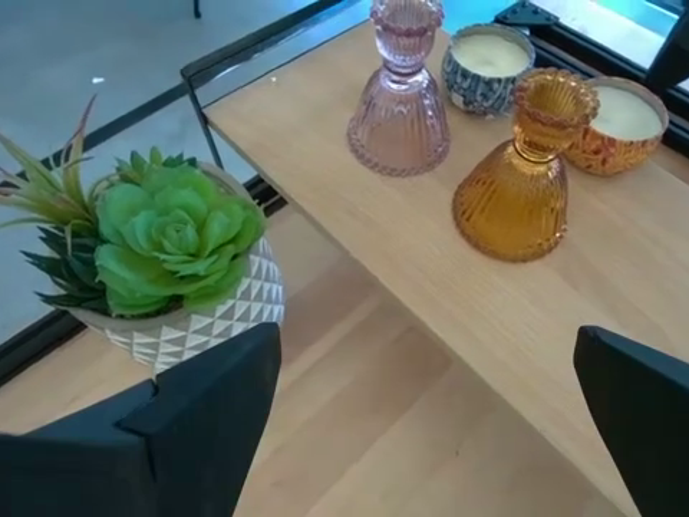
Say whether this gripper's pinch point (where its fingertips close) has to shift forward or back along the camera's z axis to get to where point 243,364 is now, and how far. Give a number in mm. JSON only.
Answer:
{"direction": "back", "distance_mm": 22}

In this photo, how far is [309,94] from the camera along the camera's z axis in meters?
0.342

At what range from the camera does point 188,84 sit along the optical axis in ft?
1.032

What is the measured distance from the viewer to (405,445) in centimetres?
35.6

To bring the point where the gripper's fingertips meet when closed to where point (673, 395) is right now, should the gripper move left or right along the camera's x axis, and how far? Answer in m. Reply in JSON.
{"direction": "right", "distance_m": 0.034}

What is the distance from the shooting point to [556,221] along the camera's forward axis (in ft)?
0.844

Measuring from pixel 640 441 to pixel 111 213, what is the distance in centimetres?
27.6

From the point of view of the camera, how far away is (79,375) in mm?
399

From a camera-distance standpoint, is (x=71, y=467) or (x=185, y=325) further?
(x=185, y=325)

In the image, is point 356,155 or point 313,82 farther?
point 313,82

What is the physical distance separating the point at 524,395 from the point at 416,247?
3.97 inches

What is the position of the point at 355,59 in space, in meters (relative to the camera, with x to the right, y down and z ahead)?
(0.009, -0.154, 0.361)

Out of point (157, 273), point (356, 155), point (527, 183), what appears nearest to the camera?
point (527, 183)

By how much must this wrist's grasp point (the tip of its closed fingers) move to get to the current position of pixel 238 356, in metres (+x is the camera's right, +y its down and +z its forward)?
(-0.038, -0.002, -0.022)

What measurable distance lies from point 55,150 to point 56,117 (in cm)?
17.8

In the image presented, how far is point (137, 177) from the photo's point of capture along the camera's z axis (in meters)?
0.307

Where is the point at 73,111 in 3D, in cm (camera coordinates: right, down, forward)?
(-103.4, -56.5, 186.8)

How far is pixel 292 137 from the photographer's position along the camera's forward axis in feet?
1.052

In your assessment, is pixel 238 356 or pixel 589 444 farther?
pixel 589 444

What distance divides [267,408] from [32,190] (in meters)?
0.249

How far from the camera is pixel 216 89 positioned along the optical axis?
1.095 ft

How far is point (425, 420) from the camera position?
0.365m

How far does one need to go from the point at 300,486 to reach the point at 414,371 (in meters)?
0.124

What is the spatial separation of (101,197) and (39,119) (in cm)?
192.6

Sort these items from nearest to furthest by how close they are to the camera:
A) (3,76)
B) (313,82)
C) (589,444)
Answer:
(589,444)
(313,82)
(3,76)

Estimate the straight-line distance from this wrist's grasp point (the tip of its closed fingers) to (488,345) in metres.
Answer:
0.146

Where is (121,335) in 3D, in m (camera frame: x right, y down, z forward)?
(-0.133, 0.046, 0.289)
